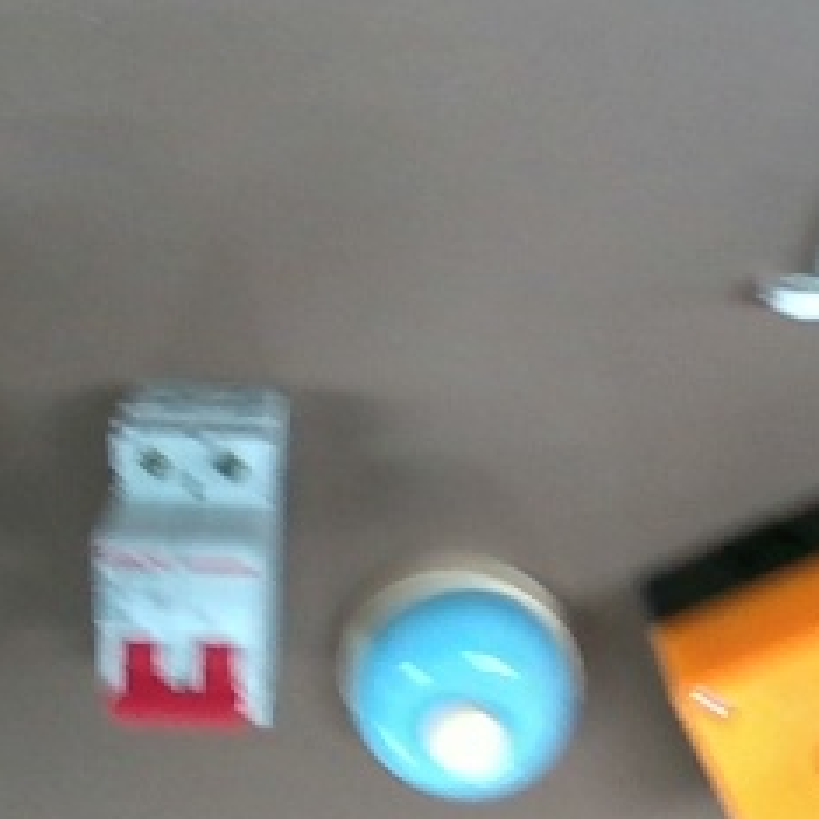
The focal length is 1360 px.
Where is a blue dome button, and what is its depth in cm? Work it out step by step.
Position in the image: (460, 677)
Opposite edges: (409, 572), (517, 788)
Span in pixels = √((517 − 409)² + (788 − 572)²) = 241 px
Physical span ≈ 6.4 cm
Distance = focal length × physical span / span in pixels = 1360 × 6.4 / 241 = 36.1 cm
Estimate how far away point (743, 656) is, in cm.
32.6
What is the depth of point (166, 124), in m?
0.331
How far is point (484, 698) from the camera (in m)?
0.345
